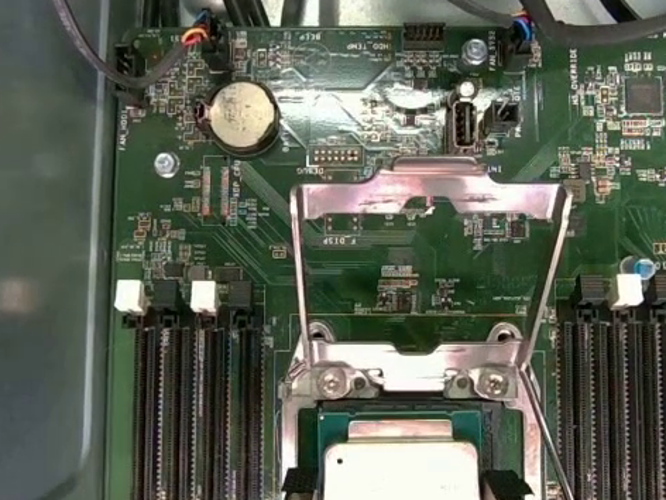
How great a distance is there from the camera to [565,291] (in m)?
0.16

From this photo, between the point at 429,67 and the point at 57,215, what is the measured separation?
115mm

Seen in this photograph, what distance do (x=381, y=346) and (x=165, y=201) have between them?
0.258 feet

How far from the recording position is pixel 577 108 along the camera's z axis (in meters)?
0.17

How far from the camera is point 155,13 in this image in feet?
0.63

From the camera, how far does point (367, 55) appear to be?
0.567ft

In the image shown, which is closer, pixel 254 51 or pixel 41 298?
pixel 41 298

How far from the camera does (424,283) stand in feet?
0.55

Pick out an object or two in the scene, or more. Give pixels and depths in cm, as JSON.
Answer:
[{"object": "cpu cover", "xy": [429, 184], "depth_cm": 11.8}, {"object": "motherboard", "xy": [203, 216], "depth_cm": 17.1}]

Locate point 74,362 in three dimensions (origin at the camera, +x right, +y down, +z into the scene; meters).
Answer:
(-0.071, 0.031, 0.156)

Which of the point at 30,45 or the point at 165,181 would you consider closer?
the point at 30,45

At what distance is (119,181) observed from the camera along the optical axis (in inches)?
6.84

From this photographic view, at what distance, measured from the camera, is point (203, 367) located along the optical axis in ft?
0.54

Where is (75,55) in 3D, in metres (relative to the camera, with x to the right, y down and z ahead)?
(-0.071, -0.054, 0.157)

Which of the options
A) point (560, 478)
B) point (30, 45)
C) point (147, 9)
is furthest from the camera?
point (147, 9)

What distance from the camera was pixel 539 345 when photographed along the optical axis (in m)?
0.16

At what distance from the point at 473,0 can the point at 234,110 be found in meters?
0.09

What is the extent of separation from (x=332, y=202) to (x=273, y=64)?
0.07 meters
